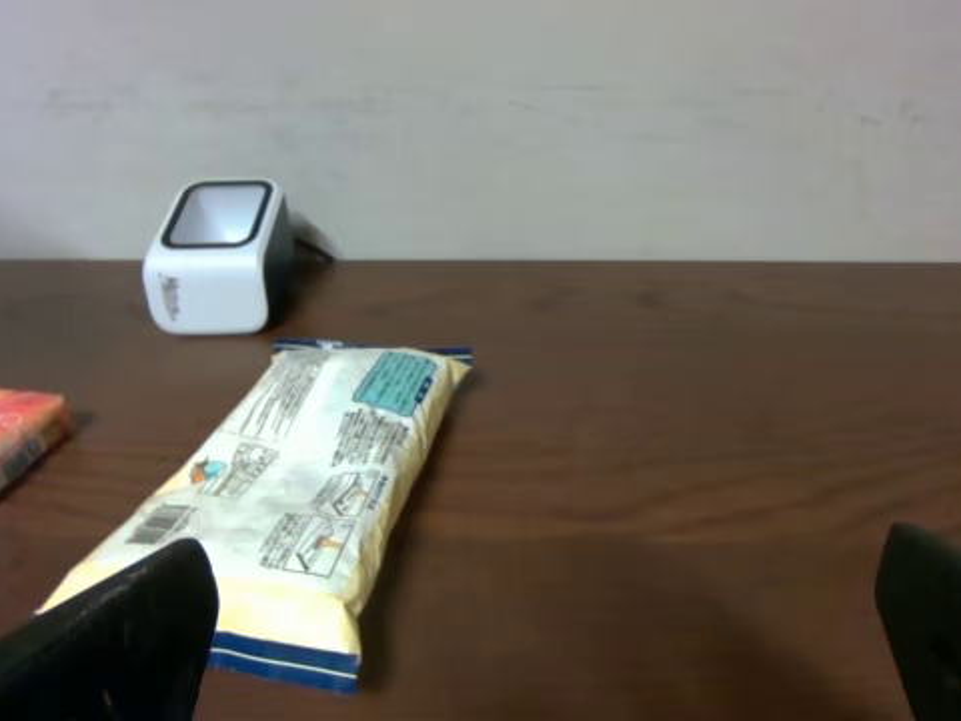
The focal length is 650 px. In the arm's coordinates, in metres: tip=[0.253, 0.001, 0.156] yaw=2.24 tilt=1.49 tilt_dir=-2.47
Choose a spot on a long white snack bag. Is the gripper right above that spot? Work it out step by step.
Long white snack bag: at (289, 489)
Going straight down, the gripper lands: below the picture
Offset right in the picture ≈ -0.114 m
Offset up in the picture ≈ 0.162 m
Picture right, in the arm's axes = (cos(yaw), sin(yaw)) = (cos(2.24), sin(2.24)) = (-0.620, 0.784)
Picture up, in the arm's axes = (-sin(yaw), cos(yaw)) = (-0.784, -0.620)
Move = offset right × picture right + offset up × picture up = -0.114 × (-0.620, 0.784) + 0.162 × (-0.784, -0.620) = (-0.056, -0.190) m
New position = tip + move = (0.253, 0.001) + (-0.056, -0.190) = (0.197, -0.189) m
Distance to move = √((-0.056)² + (-0.190)²) = 0.198 m
Lined up (within 0.02 m)? 0.198 ≥ 0.02, so no
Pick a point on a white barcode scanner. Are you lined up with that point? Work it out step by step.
White barcode scanner: at (217, 261)
Going straight down, the gripper lands: below the picture
Offset right in the picture ≈ -0.233 m
Offset up in the picture ≈ 0.372 m
Picture right, in the arm's axes = (cos(yaw), sin(yaw)) = (cos(2.24), sin(2.24)) = (-0.620, 0.784)
Picture up, in the arm's axes = (-sin(yaw), cos(yaw)) = (-0.784, -0.620)
Move = offset right × picture right + offset up × picture up = -0.233 × (-0.620, 0.784) + 0.372 × (-0.784, -0.620) = (-0.147, -0.413) m
New position = tip + move = (0.253, 0.001) + (-0.147, -0.413) = (0.106, -0.412) m
Distance to move = √((-0.147)² + (-0.413)²) = 0.438 m
Lined up (within 0.02 m)? 0.438 ≥ 0.02, so no
